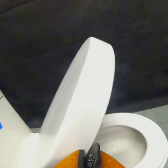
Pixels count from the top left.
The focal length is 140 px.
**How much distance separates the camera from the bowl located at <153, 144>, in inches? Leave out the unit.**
13.3

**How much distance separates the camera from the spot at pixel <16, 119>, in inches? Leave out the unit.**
20.0

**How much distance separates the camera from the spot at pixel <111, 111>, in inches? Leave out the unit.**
49.5

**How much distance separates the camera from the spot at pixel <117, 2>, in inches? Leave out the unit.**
30.9

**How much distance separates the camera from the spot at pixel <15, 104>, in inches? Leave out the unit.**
47.8

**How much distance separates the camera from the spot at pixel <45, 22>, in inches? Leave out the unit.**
32.9

